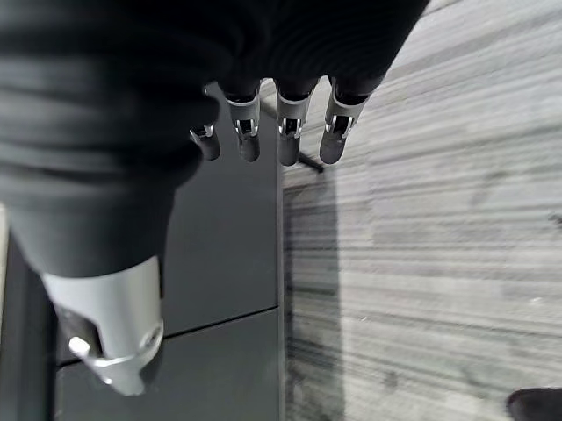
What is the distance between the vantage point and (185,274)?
343 millimetres

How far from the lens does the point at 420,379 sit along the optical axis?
55.3 cm

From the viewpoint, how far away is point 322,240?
0.711m

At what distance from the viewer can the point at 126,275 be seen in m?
0.064

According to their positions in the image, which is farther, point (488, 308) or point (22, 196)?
point (488, 308)

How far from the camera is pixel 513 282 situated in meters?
0.484

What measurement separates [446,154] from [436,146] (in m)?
0.027

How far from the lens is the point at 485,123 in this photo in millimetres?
531

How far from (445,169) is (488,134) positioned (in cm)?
9.1

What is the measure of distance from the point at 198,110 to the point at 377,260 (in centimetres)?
62.8

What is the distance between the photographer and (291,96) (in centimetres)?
13.4

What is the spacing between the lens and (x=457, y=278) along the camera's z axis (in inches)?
21.02

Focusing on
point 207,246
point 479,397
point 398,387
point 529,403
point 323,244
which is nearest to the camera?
point 207,246

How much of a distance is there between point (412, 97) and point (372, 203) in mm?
244

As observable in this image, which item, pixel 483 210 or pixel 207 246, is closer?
pixel 207 246

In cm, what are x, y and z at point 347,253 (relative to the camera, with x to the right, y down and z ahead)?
(19.1, 7.3, 66.8)

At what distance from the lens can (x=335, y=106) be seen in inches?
4.96

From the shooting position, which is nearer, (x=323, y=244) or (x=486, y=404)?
(x=486, y=404)

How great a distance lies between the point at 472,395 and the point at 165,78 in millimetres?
684

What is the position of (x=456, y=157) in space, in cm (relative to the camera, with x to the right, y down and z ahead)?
(37.3, -13.2, 55.4)

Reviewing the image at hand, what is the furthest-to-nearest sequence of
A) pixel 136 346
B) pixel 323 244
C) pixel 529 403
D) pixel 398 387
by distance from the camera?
pixel 323 244 > pixel 398 387 > pixel 529 403 > pixel 136 346

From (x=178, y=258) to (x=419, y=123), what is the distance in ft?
1.872

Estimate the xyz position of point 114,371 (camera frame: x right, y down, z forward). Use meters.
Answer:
(-0.040, 0.038, 0.072)
